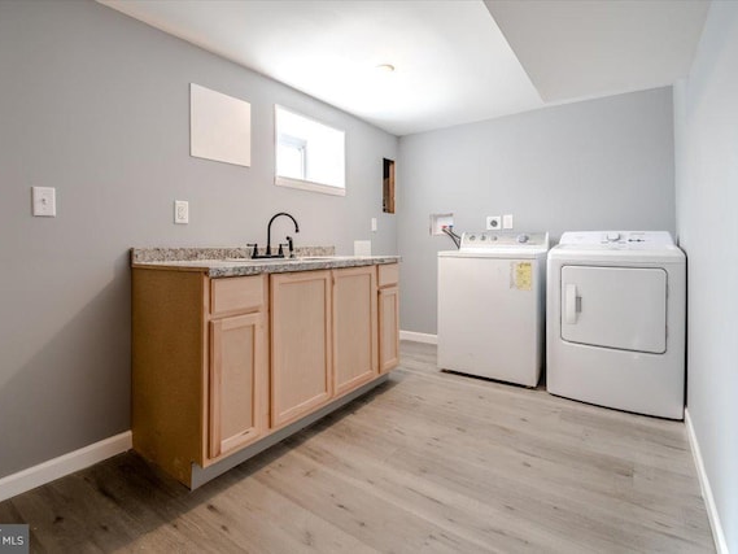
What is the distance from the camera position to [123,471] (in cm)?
166

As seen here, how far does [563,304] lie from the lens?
8.26ft

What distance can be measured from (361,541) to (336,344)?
104 centimetres

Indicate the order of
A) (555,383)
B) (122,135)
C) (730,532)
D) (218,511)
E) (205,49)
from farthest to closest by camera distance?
(555,383) > (205,49) > (122,135) > (218,511) > (730,532)

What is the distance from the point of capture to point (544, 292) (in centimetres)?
285

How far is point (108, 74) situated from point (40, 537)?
6.20 feet

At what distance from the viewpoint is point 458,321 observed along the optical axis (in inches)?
117

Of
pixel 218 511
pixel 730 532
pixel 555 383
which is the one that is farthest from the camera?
pixel 555 383

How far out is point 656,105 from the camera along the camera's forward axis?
9.15 feet

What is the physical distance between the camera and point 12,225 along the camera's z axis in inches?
57.8

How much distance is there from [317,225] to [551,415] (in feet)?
6.81

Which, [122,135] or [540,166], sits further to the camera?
[540,166]

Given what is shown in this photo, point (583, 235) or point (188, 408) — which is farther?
point (583, 235)

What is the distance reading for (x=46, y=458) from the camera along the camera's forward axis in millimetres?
1577

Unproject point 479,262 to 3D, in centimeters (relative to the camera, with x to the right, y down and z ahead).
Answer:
(81, -10, 285)

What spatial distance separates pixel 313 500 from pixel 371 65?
7.81 ft

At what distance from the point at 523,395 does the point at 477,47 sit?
217cm

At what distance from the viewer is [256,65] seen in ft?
7.78

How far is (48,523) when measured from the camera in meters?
1.33

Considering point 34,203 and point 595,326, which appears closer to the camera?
point 34,203

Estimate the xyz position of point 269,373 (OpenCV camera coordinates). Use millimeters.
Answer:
(-463, 444, 1760)

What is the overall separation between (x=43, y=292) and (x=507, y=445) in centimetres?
222

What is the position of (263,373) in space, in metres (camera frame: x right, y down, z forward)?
(-0.48, 0.44, 1.73)
